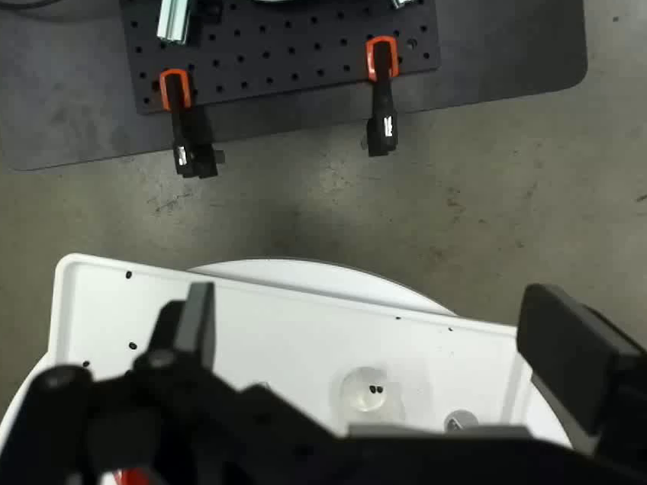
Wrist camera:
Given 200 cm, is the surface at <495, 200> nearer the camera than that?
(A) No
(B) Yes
B
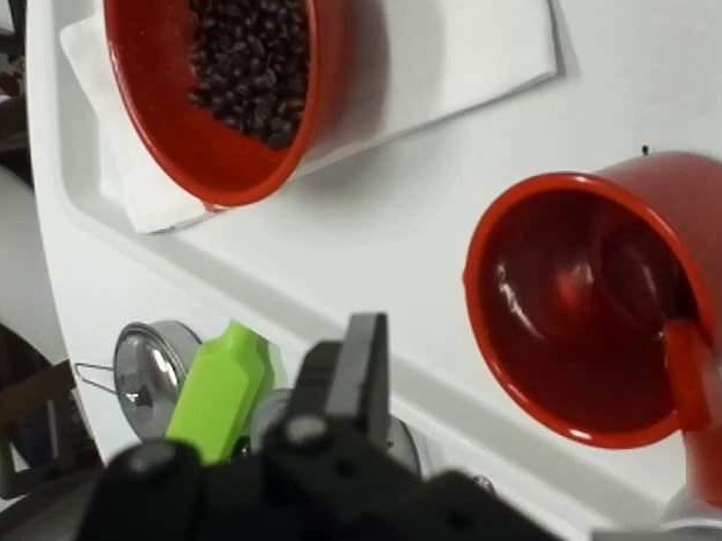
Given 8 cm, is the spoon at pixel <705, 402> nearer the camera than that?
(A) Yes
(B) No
B
